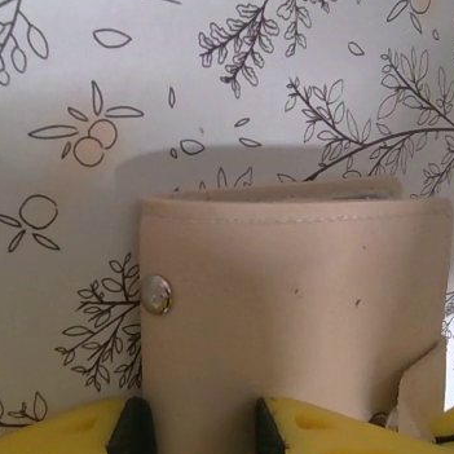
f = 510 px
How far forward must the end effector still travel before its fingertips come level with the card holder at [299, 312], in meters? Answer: 0.007 m or so.
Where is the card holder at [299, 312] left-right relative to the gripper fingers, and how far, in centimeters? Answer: 1.9 cm right, more or less.
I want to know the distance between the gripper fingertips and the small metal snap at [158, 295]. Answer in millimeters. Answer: That's about 27 mm.
